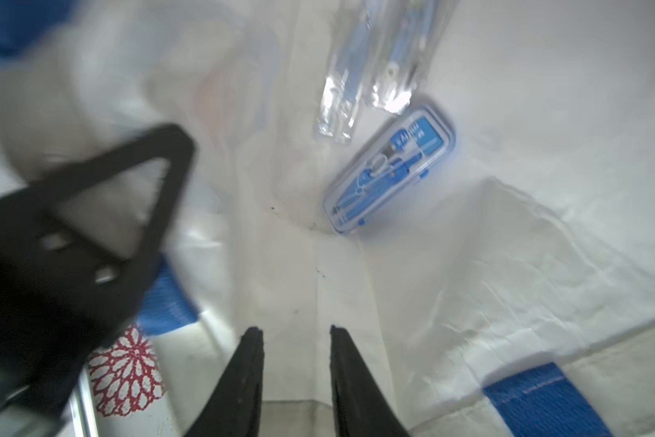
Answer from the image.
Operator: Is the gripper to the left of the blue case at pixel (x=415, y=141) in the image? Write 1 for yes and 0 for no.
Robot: 1
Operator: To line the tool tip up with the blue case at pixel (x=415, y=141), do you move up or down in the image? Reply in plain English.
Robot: Nudge it up.
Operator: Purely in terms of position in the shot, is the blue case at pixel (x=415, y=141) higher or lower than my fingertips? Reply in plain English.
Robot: The blue case at pixel (x=415, y=141) is higher in the shot.
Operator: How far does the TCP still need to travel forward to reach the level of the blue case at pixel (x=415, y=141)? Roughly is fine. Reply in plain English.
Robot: That'd be 17 cm.
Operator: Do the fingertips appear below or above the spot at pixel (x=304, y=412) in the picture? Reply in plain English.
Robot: The fingertips appear above the spot at pixel (x=304, y=412) in the picture.
